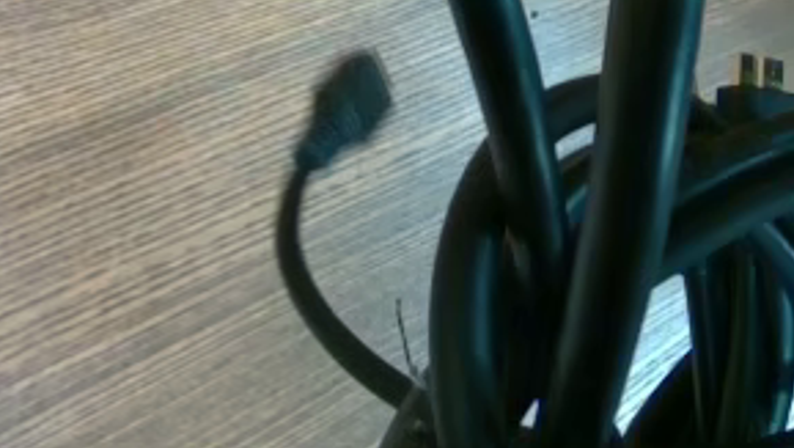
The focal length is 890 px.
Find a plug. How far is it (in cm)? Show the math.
Location: (353, 94)
Endpoints: (296, 165), (380, 70)
Span in pixels = √((380 - 296)² + (165 - 70)²) = 127 px
Physical span ≈ 4.5 cm
Distance = focal length · physical span / span in pixels = 890 · 4.5 / 127 = 31.5 cm
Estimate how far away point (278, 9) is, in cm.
30.2
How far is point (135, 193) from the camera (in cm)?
27.5
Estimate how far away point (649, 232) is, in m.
0.074
